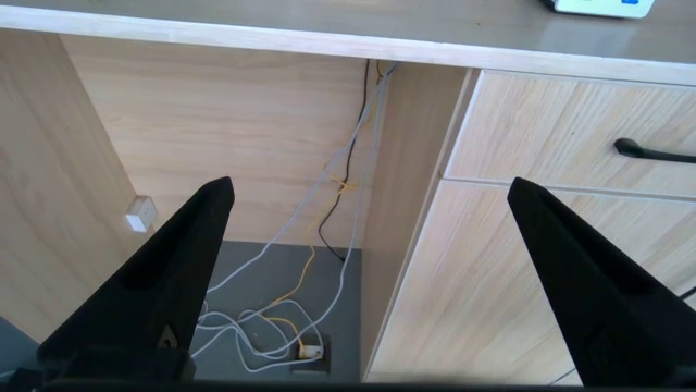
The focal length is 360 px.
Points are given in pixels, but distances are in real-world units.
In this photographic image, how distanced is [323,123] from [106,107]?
0.577 metres

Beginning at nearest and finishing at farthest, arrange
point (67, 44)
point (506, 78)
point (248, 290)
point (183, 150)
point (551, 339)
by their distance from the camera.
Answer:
1. point (506, 78)
2. point (551, 339)
3. point (67, 44)
4. point (183, 150)
5. point (248, 290)

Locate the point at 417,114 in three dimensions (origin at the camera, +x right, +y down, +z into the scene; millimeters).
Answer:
(102, -139, 557)

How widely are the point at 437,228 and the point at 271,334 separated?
88.0cm

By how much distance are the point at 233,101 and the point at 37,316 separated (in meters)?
0.688

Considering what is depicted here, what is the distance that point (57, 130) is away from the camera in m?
0.843

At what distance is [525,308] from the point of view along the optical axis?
55.3 centimetres

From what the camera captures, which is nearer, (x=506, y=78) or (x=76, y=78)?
(x=506, y=78)

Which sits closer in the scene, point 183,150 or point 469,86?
point 469,86

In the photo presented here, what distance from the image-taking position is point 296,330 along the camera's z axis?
115.5cm

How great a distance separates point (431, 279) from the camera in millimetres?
518

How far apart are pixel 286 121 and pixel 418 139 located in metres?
0.516

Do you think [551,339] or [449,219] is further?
[551,339]

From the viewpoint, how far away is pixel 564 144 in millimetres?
341

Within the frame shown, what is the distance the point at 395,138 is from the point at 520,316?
0.391 m

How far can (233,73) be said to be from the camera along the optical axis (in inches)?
34.19

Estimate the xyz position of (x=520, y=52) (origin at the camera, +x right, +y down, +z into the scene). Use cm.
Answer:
(13.0, -11.8, 27.9)

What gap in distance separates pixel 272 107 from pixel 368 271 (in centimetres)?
52.1

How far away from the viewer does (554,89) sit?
0.978 ft

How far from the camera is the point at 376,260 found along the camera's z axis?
0.871 m

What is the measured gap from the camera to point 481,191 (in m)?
0.386

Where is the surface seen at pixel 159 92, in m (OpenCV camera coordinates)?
(-0.484, -0.288, 0.913)

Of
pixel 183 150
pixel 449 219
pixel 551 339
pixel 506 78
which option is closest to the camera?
pixel 506 78
